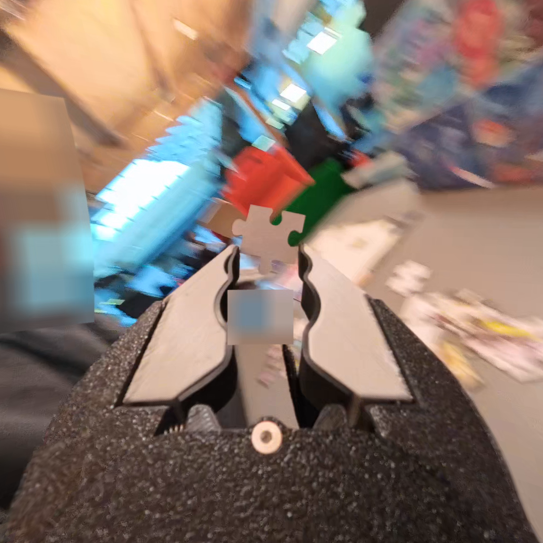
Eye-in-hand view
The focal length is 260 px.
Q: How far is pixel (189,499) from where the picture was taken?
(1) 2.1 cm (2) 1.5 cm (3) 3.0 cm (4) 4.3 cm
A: 4
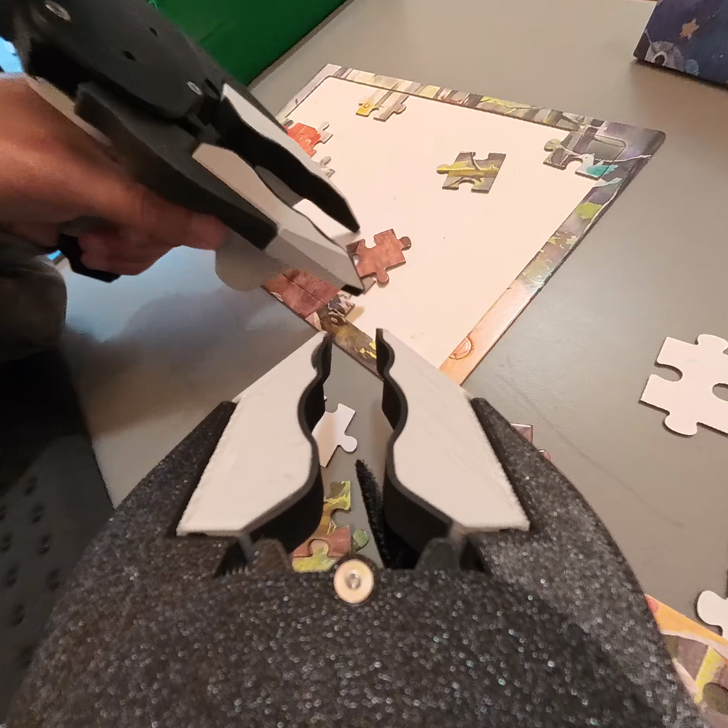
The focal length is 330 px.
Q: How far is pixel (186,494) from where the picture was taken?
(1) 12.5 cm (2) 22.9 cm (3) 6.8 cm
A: 3
